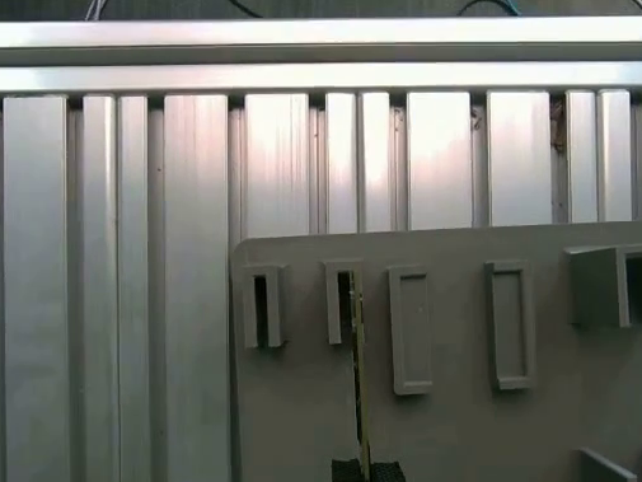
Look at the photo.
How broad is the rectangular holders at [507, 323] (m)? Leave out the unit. 0.020
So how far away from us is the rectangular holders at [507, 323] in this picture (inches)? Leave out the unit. 9.0
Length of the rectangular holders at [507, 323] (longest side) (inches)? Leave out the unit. 2.3
